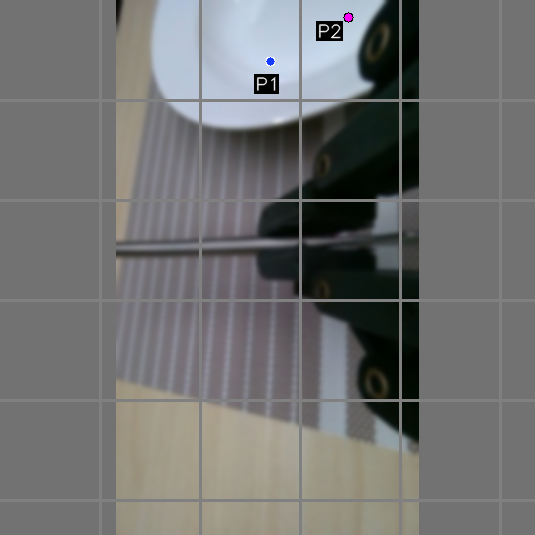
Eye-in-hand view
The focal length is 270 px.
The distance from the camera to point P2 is 0.145 metres.
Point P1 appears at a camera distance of 0.161 metres.
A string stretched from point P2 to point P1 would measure 0.046 metres.
